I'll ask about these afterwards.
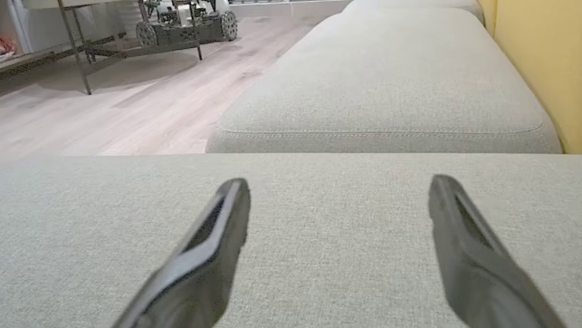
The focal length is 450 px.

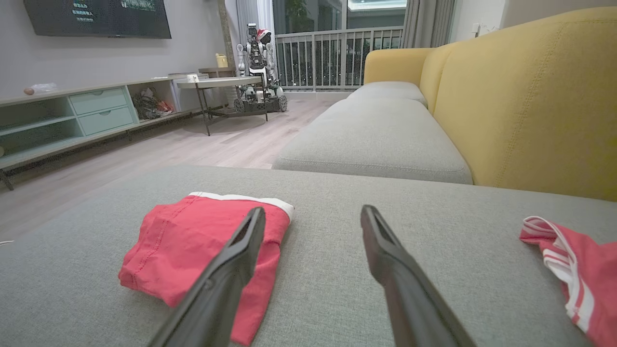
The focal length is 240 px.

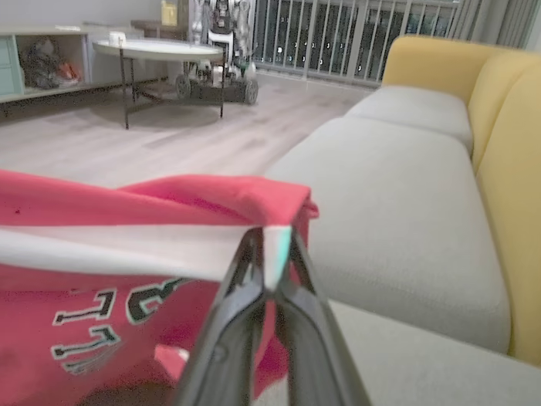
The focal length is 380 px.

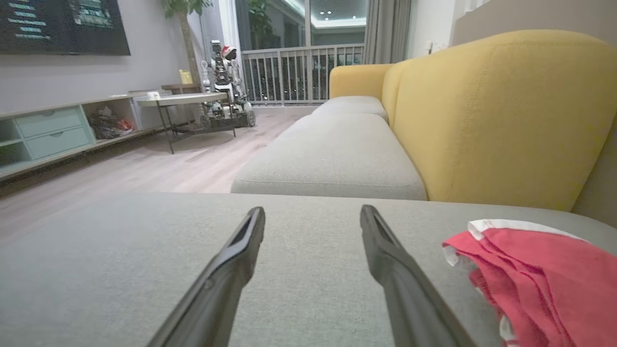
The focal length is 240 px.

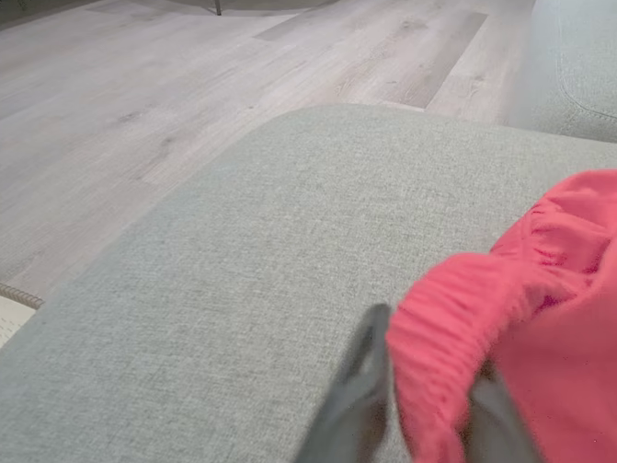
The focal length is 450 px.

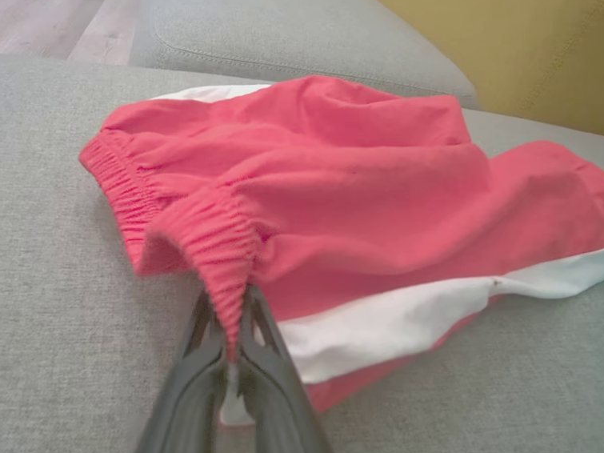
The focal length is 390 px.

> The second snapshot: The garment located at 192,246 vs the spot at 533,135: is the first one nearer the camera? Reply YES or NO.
YES
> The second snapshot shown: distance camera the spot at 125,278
0.23 m
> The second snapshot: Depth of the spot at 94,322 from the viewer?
0.23 m
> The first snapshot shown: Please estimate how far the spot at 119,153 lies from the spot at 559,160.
1.37 m
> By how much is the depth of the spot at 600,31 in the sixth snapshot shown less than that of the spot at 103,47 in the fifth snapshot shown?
0.97 m
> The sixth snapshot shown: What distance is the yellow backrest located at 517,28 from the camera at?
0.68 m
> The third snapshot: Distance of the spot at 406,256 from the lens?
0.66 m
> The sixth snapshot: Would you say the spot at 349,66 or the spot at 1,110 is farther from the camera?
the spot at 349,66
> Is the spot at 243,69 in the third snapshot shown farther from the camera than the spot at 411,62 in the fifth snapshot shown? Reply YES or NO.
YES
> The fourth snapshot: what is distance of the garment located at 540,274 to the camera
0.18 m
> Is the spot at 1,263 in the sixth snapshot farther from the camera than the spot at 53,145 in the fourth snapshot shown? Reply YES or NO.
NO
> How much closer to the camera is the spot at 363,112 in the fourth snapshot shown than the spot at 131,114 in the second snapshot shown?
0.43 m
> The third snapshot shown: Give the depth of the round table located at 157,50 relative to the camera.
1.98 m
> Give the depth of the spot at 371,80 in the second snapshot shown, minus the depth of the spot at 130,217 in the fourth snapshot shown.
2.06 m
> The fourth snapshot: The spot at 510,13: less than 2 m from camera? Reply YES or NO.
YES
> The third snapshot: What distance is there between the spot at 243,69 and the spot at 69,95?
1.26 m
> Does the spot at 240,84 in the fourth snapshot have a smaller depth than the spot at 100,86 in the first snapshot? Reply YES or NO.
NO
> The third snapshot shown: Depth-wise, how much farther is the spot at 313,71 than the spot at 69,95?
0.99 m
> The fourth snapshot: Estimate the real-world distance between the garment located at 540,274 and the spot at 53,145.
2.43 m
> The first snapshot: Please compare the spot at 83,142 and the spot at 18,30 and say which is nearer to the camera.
the spot at 83,142
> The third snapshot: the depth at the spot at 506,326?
0.59 m
